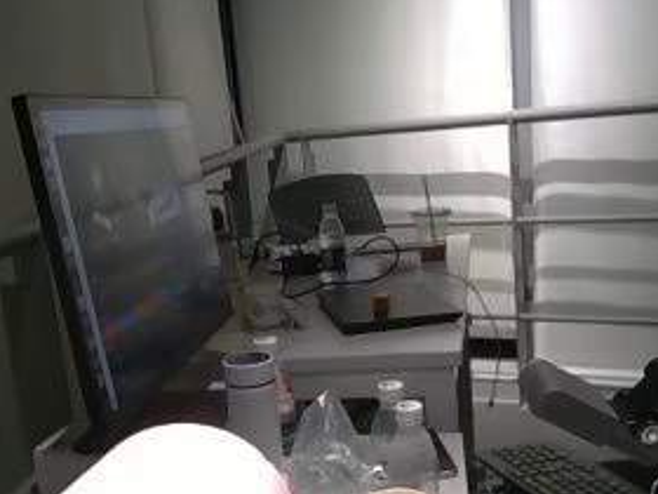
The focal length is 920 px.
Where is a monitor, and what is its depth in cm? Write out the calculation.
Location: (128, 262)
Edge pixels: (98, 98), (163, 385)
Apparent size = sqrt((163 - 98)^2 + (385 - 98)^2) = 294 px
Physical size ≈ 35.2 cm
Distance = focal length * physical size / apparent size = 920 * 35.2 / 294 = 110.1 cm
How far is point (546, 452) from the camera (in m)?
1.326
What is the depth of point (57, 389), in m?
1.308
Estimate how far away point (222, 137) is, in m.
2.998
